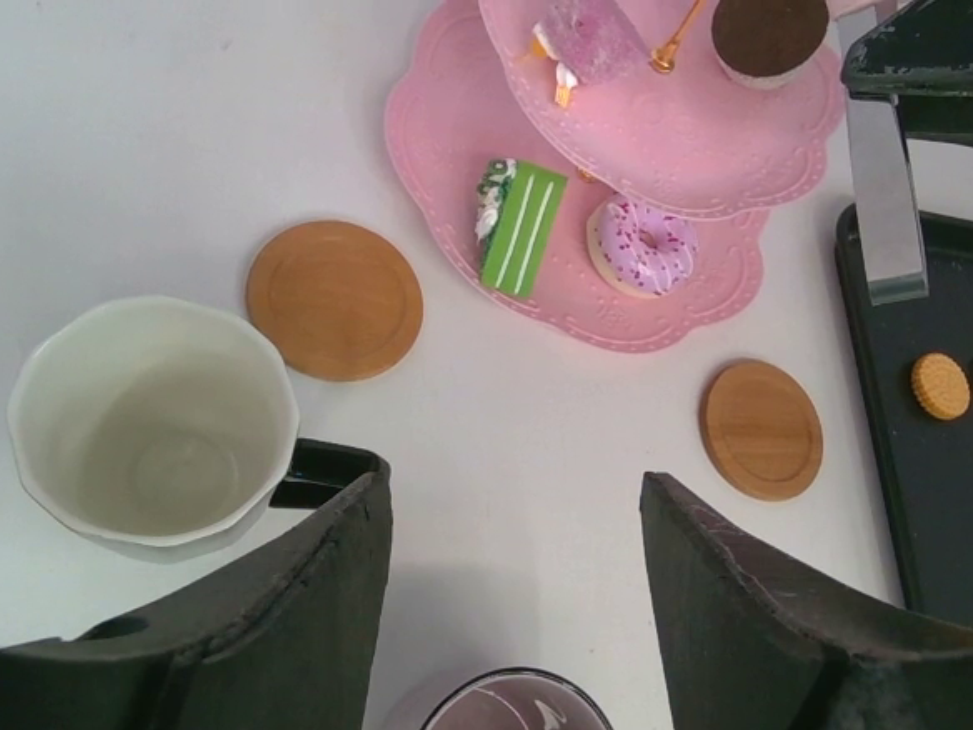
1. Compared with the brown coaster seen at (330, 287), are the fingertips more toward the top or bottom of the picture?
The fingertips are closer to the bottom edge than the brown coaster seen at (330, 287).
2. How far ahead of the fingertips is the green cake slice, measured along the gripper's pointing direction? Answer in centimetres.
23.2cm.
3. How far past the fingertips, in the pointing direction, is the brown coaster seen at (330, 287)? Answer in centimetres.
Around 20.5cm to go.
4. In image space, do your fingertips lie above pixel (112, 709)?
Yes.
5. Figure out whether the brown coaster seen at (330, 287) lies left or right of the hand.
Confirmed: left.
